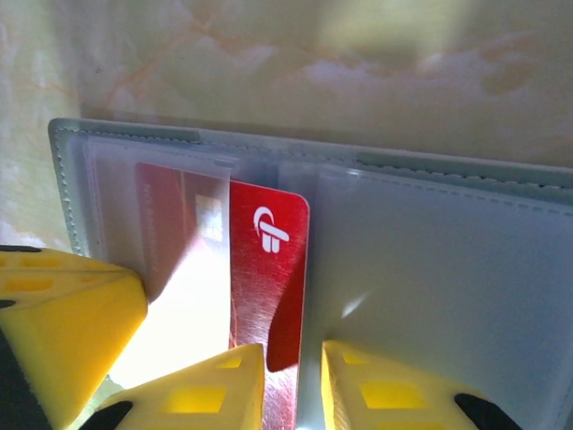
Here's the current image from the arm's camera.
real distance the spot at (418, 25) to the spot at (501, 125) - 24 millimeters
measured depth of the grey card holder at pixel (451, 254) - 73 millimeters
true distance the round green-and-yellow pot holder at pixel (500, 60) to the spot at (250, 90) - not visible
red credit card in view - yes
